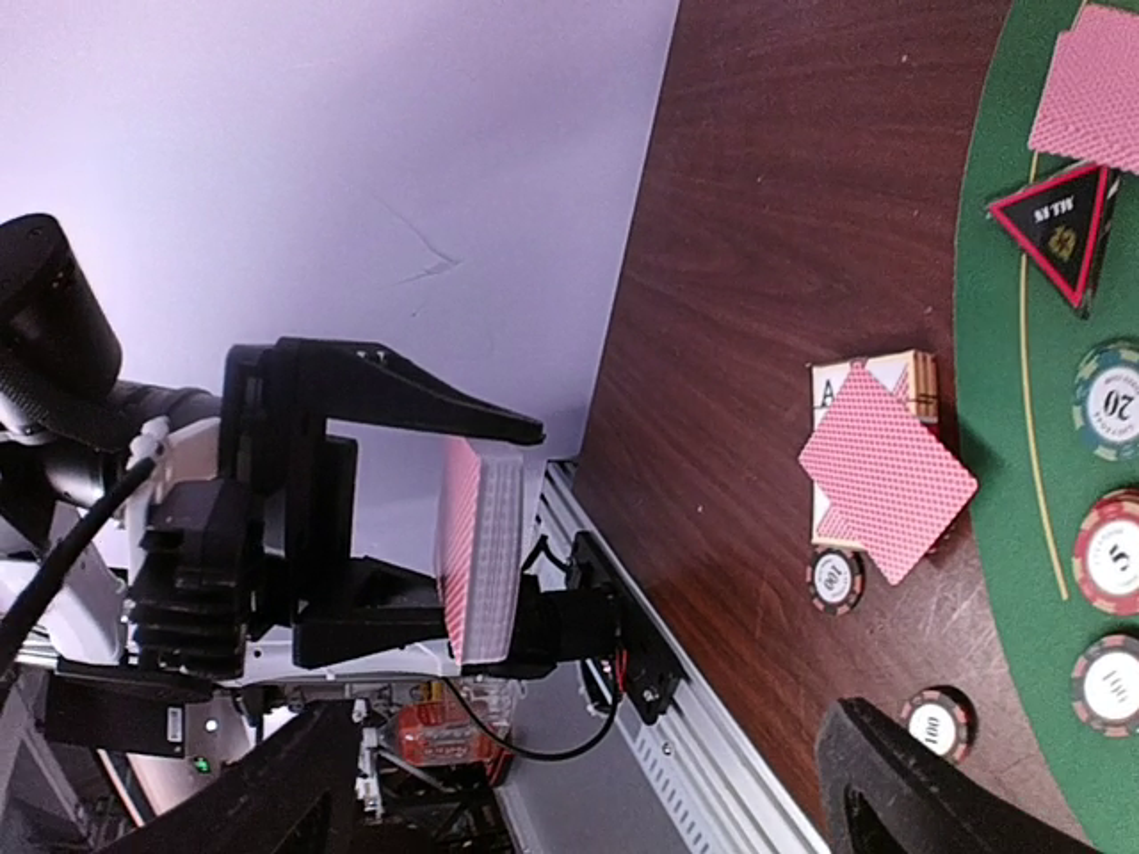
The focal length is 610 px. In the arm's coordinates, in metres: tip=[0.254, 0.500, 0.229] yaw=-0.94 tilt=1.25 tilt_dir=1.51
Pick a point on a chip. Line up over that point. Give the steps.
Chip: pixel (837, 573)
Going straight down, the gripper lands at: (1076, 605)
Error right in the picture ~ -0.134 m
Error up in the picture ~ 0.020 m
Picture right, in the arm's axes = (cos(yaw), sin(yaw)) = (cos(-0.94), sin(-0.94)) = (0.590, -0.808)
Picture up, in the arm's axes = (-sin(yaw), cos(yaw)) = (0.808, 0.590)
Move = error right * picture right + error up * picture up = -0.134 * (0.590, -0.808) + 0.020 * (0.808, 0.590) = (-0.063, 0.120) m
New position = tip + move = (0.254, 0.500) + (-0.063, 0.120) = (0.191, 0.620) m
Length of the move = sqrt((-0.063)**2 + 0.120**2) = 0.136 m
Lined up before the move (within 0.02 m)? 0.136 >= 0.02, so no
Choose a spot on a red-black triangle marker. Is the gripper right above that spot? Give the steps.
Red-black triangle marker: pixel (1058, 217)
Going straight down, the gripper lands at: (1076, 605)
Error right in the picture ~ 0.027 m (as if seen from straight overhead; perspective puts the point's pixel left of the landing spot)
Error up in the picture ~ 0.146 m
Picture right, in the arm's axes = (cos(yaw), sin(yaw)) = (cos(-0.94), sin(-0.94)) = (0.590, -0.808)
Picture up, in the arm's axes = (-sin(yaw), cos(yaw)) = (0.808, 0.590)
Move = error right * picture right + error up * picture up = 0.027 * (0.590, -0.808) + 0.146 * (0.808, 0.590) = (0.134, 0.064) m
New position = tip + move = (0.254, 0.500) + (0.134, 0.064) = (0.388, 0.564) m
Length of the move = sqrt(0.134**2 + 0.064**2) = 0.148 m
Lined up (within 0.02 m)? 0.148 >= 0.02, so no
